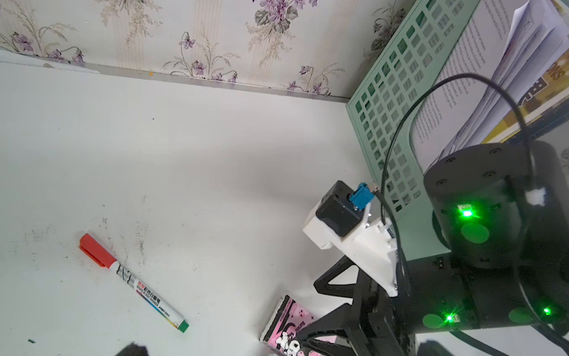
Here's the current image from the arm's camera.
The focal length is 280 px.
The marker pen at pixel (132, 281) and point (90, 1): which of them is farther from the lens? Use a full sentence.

Between the marker pen at pixel (132, 281) and point (90, 1), the greater distance from the camera belongs to point (90, 1).

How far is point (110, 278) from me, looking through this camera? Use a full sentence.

From the viewpoint of this photo, point (110, 278) is 29.1 centimetres away.

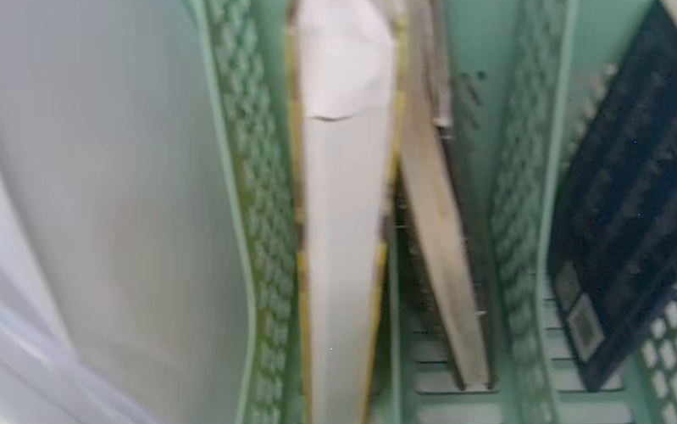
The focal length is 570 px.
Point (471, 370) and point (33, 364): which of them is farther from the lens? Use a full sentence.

Between point (471, 370) and point (33, 364), the greater distance from the camera belongs to point (471, 370).

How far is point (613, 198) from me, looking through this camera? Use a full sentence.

From the viewpoint of this photo, point (613, 198) is 37.6 centimetres away.

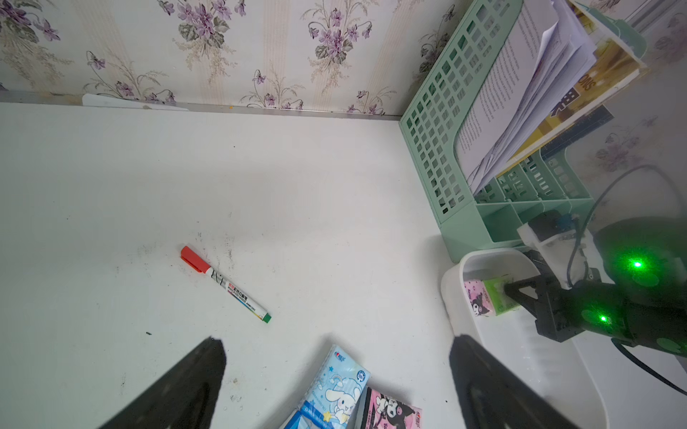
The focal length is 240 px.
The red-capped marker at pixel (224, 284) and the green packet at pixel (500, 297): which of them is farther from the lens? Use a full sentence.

Between the red-capped marker at pixel (224, 284) and the green packet at pixel (500, 297), the greater distance from the camera belongs to the green packet.

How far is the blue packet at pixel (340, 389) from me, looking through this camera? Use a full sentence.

From the viewpoint of this photo, the blue packet at pixel (340, 389) is 27.8 centimetres away.

